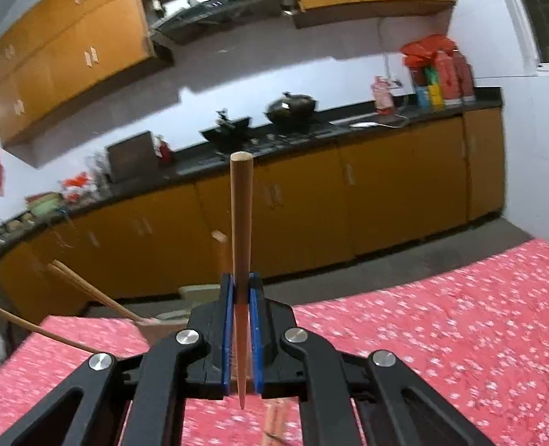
The camera is separated from the point at (289, 251) by 1.54 metres.
The point at (11, 109) has a depth from the camera of 1.34 metres.
Of the point at (201, 291) and the point at (469, 136), the one farther from the camera is the point at (469, 136).
Judging by eye, the point at (50, 22) is 1.12 metres from the camera.
Straight-line distance, the point at (469, 136) to the point at (11, 109): 3.17 metres.
The straight-line distance between the point at (45, 168) and the point at (50, 22) is 1.32 metres.
